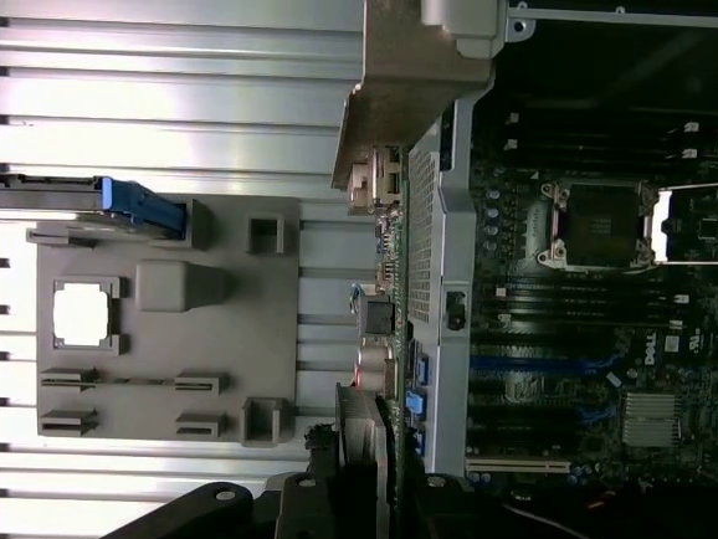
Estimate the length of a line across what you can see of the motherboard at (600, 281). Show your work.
True size ≈ 30.6 cm
Edges: (599, 483), (601, 113)
Size in the image = √((601 − 599)² + (483 − 113)²) = 370 px
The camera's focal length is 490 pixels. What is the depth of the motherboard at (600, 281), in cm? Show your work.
Depth = focal length × true size / size in the image = 490 × 30.6 / 370 = 40.5 cm
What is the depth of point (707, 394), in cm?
40.6
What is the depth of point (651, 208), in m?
0.39
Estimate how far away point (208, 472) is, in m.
0.42
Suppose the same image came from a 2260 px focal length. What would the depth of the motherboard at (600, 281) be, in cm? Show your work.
Depth = focal length × true size / size in the image = 2260 × 30.6 / 370 = 186.9 cm
